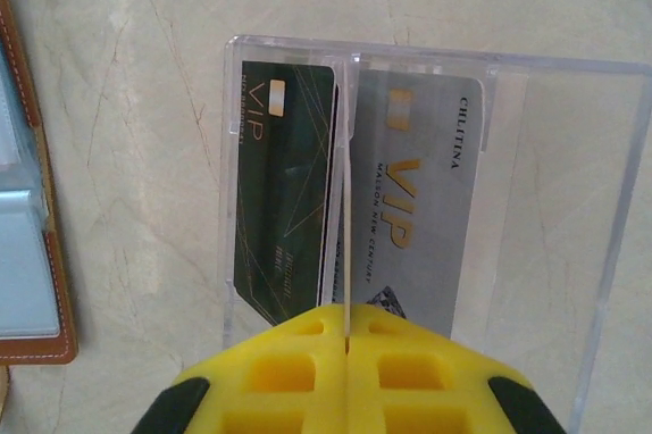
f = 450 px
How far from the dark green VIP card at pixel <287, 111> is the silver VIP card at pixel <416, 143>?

4.3 cm

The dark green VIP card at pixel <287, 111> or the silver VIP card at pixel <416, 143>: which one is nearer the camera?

the silver VIP card

